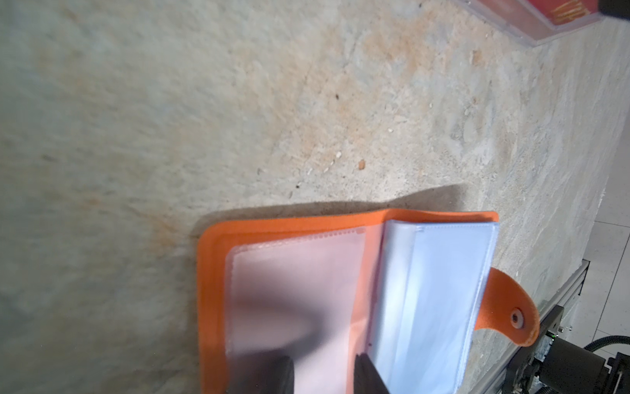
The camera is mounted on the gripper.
(1) Check the photo: how much farther is point [458, 204] than point [266, 52]?
Solution: 7.8 cm.
(2) How much depth separates point [235, 298] from point [532, 91]?
Solution: 11.1 cm.
(3) Give the depth of point [585, 236] relative to the camera.
Solution: 45.1 cm.
(4) At what distance from the camera does point [81, 388] appear?
Solution: 6.0 cm.
(5) What's the depth of point [407, 70] in this frame?
Solution: 10.6 cm.
(6) Estimate the true distance between point [81, 388] and point [235, 298].
Solution: 3.9 cm.
